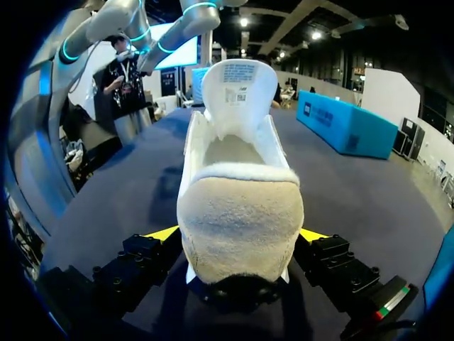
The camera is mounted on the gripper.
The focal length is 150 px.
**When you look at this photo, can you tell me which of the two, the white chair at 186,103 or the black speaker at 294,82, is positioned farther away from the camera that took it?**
I think the black speaker.

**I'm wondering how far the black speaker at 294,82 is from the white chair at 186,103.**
That's roughly 491.8 cm.

